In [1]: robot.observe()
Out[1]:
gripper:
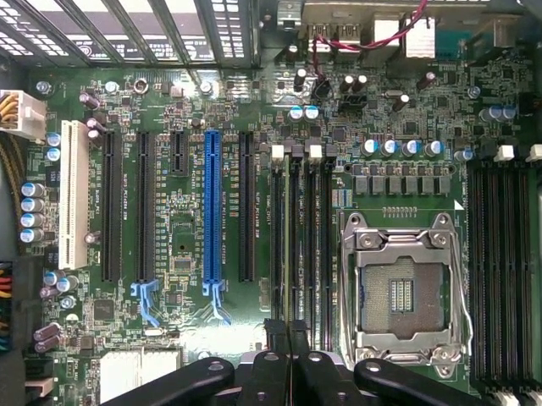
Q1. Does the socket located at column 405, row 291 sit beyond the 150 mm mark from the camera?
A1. Yes

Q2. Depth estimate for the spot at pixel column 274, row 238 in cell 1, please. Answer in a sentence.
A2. The depth of the spot at pixel column 274, row 238 in cell 1 is 205 mm.

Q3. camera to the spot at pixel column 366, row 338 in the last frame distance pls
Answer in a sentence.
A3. The depth of the spot at pixel column 366, row 338 in the last frame is 201 mm.

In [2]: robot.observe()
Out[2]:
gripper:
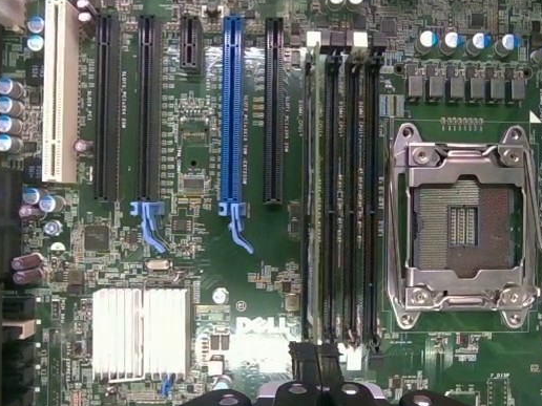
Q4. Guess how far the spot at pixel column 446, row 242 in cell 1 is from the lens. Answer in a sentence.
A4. The estimated depth of the spot at pixel column 446, row 242 in cell 1 from the camera is 204 mm.

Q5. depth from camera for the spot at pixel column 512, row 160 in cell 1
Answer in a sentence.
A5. From the lens, the spot at pixel column 512, row 160 in cell 1 is about 198 mm away.

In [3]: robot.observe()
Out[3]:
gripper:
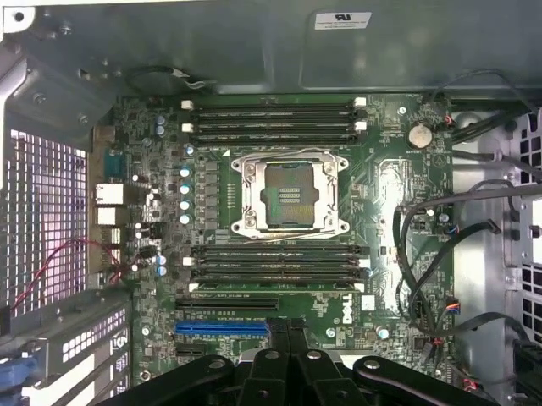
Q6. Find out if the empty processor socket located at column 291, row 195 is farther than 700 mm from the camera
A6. No

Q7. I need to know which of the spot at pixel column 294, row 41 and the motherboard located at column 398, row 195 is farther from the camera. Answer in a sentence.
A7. Checking the spot at pixel column 294, row 41 against the motherboard located at column 398, row 195, the farther from the camera turns out to be the motherboard located at column 398, row 195.

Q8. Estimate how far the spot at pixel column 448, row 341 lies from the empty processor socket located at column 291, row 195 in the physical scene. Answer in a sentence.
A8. The 3D distance between the empty processor socket located at column 291, row 195 and the spot at pixel column 448, row 341 comes to 187 mm.

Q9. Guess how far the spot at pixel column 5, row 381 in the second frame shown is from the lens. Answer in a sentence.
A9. The distance from the camera to the spot at pixel column 5, row 381 in the second frame shown comes out to 200 mm.

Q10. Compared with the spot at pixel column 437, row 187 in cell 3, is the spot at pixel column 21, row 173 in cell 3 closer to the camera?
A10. Yes

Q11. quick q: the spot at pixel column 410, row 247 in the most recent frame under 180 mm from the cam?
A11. No

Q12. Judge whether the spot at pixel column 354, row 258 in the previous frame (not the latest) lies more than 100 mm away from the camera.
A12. Yes

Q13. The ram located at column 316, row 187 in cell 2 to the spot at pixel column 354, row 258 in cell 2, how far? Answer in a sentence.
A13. The direct distance between the ram located at column 316, row 187 in cell 2 and the spot at pixel column 354, row 258 in cell 2 works out to 40 mm.

